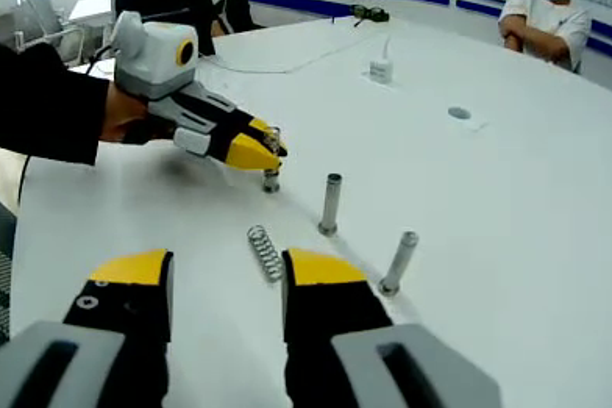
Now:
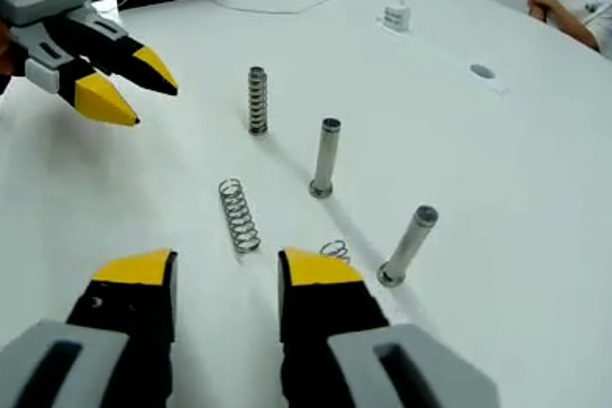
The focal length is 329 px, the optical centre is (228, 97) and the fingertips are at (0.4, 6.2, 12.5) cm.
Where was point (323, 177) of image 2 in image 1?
[329, 219]
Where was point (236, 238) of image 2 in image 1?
[267, 270]
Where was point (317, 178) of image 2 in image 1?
[324, 220]
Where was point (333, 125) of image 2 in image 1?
[336, 179]
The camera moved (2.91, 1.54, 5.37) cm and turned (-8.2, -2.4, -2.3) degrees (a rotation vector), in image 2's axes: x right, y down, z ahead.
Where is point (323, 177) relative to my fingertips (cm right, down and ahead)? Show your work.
Same point in image 1: (329, 219)
Lens distortion: too large to triangulate
Estimated depth ≈ 20.1 cm
Right of the camera ≈ 6.1 cm
Down from the camera ≈ 5.1 cm
From the fingertips = (right, down, depth) − fingertips = (6.1, 5.1, 20.1) − (0.4, 6.2, 12.5) = (5.7, -1.1, 7.6) cm
Would closing now pinch that exact spot? no
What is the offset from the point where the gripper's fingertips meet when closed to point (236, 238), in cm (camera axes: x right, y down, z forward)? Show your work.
Same point in image 1: (267, 270)
Lens distortion: too large to triangulate
Estimated depth ≈ 17.9 cm
Right of the camera ≈ 0.5 cm
Down from the camera ≈ 8.2 cm
From the fingertips = (right, down, depth) − fingertips = (0.5, 8.2, 17.9) − (0.4, 6.2, 12.5) = (0.1, 2.0, 5.4) cm
Would closing now pinch that exact spot? no
